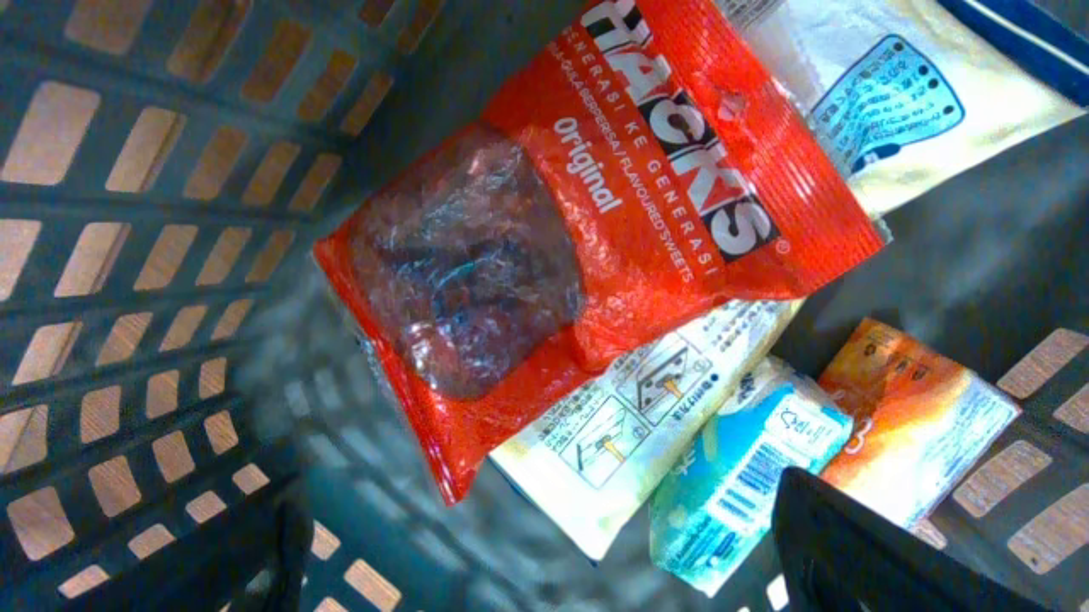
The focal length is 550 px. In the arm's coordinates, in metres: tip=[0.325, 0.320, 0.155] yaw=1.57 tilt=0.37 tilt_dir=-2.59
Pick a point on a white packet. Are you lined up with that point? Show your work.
White packet: at (916, 101)
Spot straight below the gripper: (597, 376)
Offset right in the picture ≈ 0.085 m
Offset up in the picture ≈ 0.083 m
Picture right, in the arm's axes = (cos(yaw), sin(yaw)) = (cos(1.57), sin(1.57)) = (0.001, 1.000)
Picture up, in the arm's axes = (-sin(yaw), cos(yaw)) = (-1.000, 0.001)
Move = offset right × picture right + offset up × picture up = 0.085 × (0.001, 1.000) + 0.083 × (-1.000, 0.001) = (-0.083, 0.085) m
Goal = tip + move = (0.325, 0.320) + (-0.083, 0.085) = (0.242, 0.405) m
Distance to move = √((-0.083)² + 0.085²) = 0.119 m
Lined up (within 0.02 m)? 0.119 ≥ 0.02, so no
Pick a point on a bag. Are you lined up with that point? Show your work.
Bag: at (640, 147)
Spot straight below the gripper: (597, 376)
Offset right in the picture ≈ 0.012 m
Offset up in the picture ≈ 0.070 m
Picture right, in the arm's axes = (cos(yaw), sin(yaw)) = (cos(1.57), sin(1.57)) = (0.001, 1.000)
Picture up, in the arm's axes = (-sin(yaw), cos(yaw)) = (-1.000, 0.001)
Move = offset right × picture right + offset up × picture up = 0.012 × (0.001, 1.000) + 0.070 × (-1.000, 0.001) = (-0.070, 0.012) m
Goal = tip + move = (0.325, 0.320) + (-0.070, 0.012) = (0.255, 0.332) m
Distance to move = √((-0.070)² + 0.012²) = 0.071 m
Lined up (within 0.02 m)? 0.071 ≥ 0.02, so no
